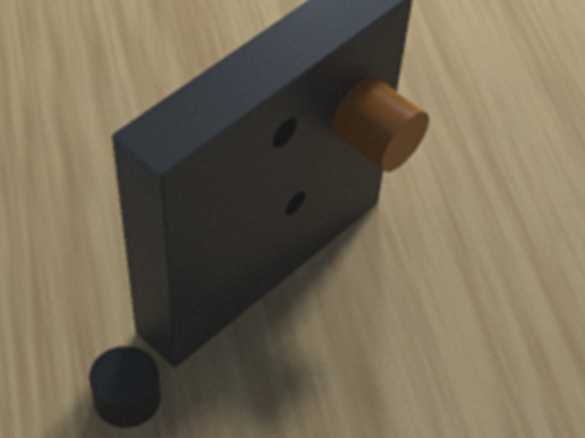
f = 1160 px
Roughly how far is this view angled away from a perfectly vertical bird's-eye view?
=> 39°
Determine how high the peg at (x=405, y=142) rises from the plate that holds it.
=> 0.022 m
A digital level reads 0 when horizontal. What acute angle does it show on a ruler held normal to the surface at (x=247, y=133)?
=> 0°
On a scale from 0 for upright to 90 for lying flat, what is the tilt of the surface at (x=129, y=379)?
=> 90°
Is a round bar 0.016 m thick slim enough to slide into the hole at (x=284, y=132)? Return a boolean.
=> false
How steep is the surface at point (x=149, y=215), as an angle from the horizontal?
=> 90°
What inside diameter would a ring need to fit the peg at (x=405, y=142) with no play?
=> 0.024 m
